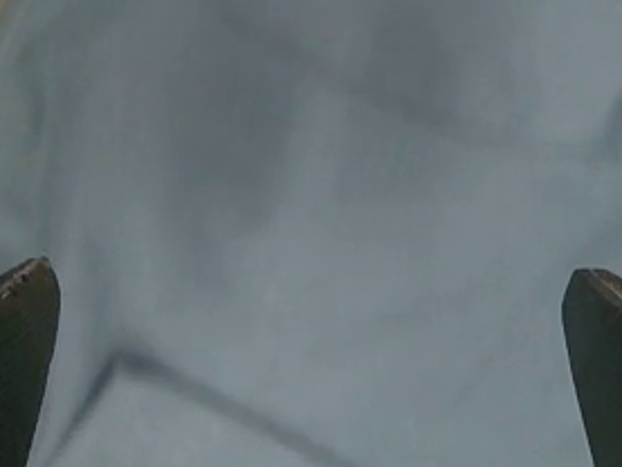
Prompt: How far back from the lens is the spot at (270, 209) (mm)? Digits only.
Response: 247

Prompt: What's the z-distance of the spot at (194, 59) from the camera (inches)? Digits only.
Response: 9.3

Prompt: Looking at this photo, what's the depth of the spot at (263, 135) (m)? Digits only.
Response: 0.243

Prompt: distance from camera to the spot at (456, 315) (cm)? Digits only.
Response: 26.2

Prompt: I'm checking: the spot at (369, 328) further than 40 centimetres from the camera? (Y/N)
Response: N

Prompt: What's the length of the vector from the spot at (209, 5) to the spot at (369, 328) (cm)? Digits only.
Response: 10.2

